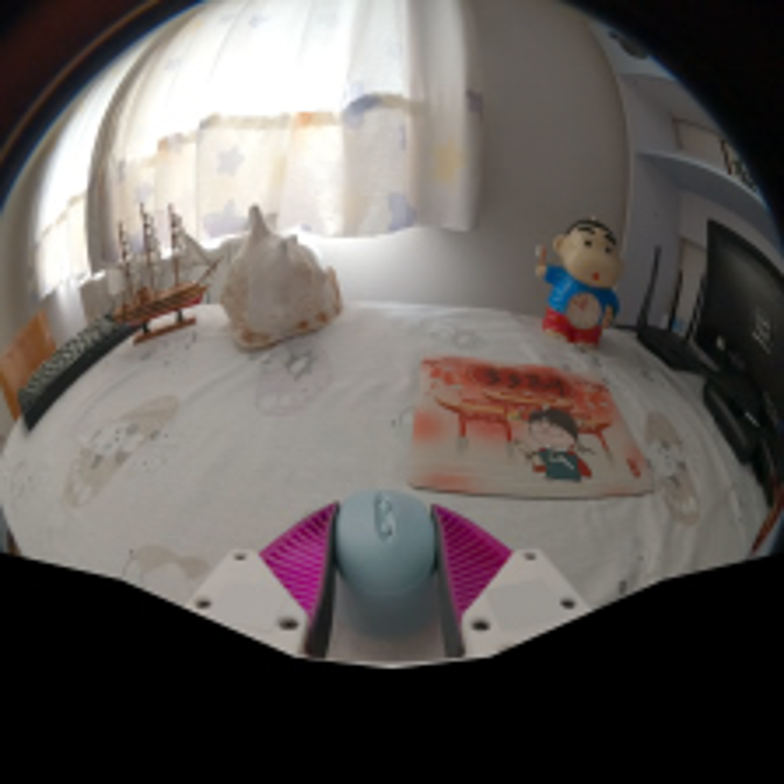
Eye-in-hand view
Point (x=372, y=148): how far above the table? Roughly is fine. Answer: 0.29 metres
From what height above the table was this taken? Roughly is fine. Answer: 0.19 metres
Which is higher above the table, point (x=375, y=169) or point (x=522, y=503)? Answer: point (x=375, y=169)
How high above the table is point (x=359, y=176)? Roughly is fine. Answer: 0.23 metres
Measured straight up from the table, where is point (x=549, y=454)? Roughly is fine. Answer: 0.00 metres
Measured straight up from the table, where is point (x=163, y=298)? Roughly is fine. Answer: 0.07 metres
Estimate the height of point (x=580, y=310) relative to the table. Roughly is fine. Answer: 0.06 metres
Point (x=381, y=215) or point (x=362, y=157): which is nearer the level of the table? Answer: point (x=381, y=215)
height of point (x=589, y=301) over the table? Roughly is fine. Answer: 0.08 metres
